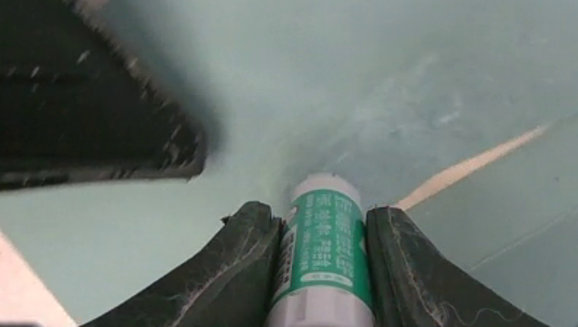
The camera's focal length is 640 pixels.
Input: Are the camera and point (3, 110) separated by more than 5 centimetres? True or false?
Output: True
Input: Tell me if point (88, 86) is nearer to the camera than 8.6 centimetres. True or false?
Output: False
Input: How much distance separates the camera from point (391, 114) (centimetres)? No need to be exact. Leave out the unit.
Output: 16
Input: what depth is point (403, 126) at
Answer in centimetres. No need to be exact. Leave out the unit.
Output: 16
